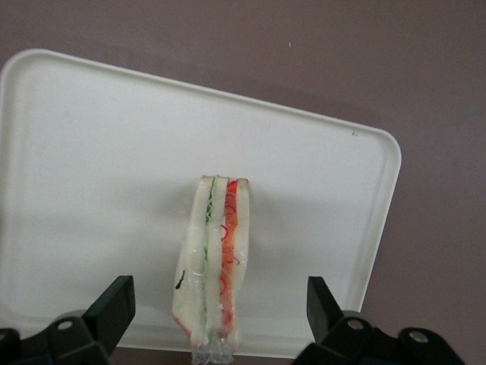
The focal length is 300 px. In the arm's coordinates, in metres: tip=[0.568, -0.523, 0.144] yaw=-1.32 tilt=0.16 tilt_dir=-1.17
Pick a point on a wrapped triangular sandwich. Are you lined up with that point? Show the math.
Wrapped triangular sandwich: pixel (213, 262)
Spot straight below the gripper: (214, 237)
Error right in the image ≈ -0.003 m
Error up in the image ≈ -0.018 m
Image right, in the arm's axes = (cos(yaw), sin(yaw)) = (cos(-1.32), sin(-1.32)) = (0.248, -0.969)
Image up, in the arm's axes = (-sin(yaw), cos(yaw)) = (0.969, 0.248)
Move = error right · image right + error up · image up = -0.003 · (0.248, -0.969) + (-0.018) · (0.969, 0.248) = (-0.018, -0.002) m
Goal = tip + move = (0.568, -0.523) + (-0.018, -0.002) = (0.550, -0.525) m
Length of the move = √((-0.018)² + (-0.002)²) = 0.018 m
Lined up (within 0.02 m)? 0.018 < 0.02, so yes
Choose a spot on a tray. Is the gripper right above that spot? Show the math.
Tray: pixel (91, 152)
Spot straight below the gripper: (214, 237)
Error right in the image ≈ -0.108 m
Error up in the image ≈ 0.069 m
Image right, in the arm's axes = (cos(yaw), sin(yaw)) = (cos(-1.32), sin(-1.32)) = (0.248, -0.969)
Image up, in the arm's axes = (-sin(yaw), cos(yaw)) = (0.969, 0.248)
Move = error right · image right + error up · image up = -0.108 · (0.248, -0.969) + 0.069 · (0.969, 0.248) = (0.040, 0.122) m
Goal = tip + move = (0.568, -0.523) + (0.040, 0.122) = (0.608, -0.401) m
Length of the move = √(0.040² + 0.122²) = 0.128 m
Lined up (within 0.02 m)? 0.128 ≥ 0.02, so no
